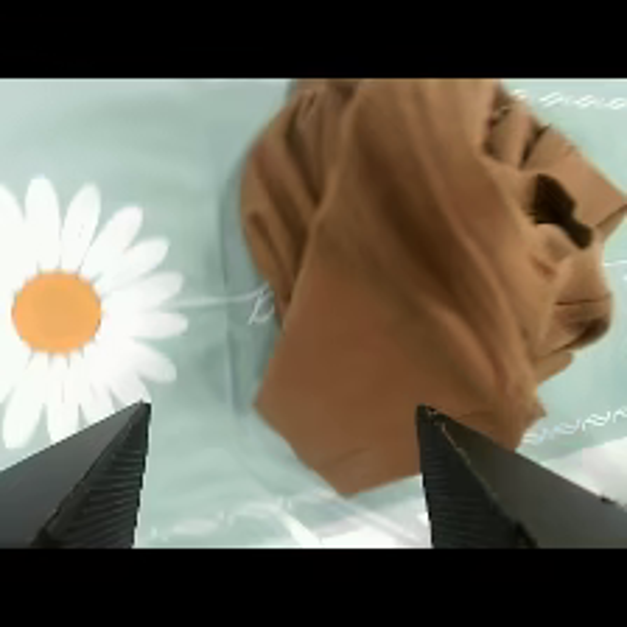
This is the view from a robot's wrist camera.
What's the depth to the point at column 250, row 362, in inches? 13.4 inches
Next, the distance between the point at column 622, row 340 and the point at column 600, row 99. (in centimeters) 17.5 centimeters
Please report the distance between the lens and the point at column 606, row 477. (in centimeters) 49.5 centimeters
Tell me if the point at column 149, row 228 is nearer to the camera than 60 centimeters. yes
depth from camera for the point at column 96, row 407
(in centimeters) 30.1 centimeters
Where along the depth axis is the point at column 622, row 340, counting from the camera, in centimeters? 49.8 centimeters
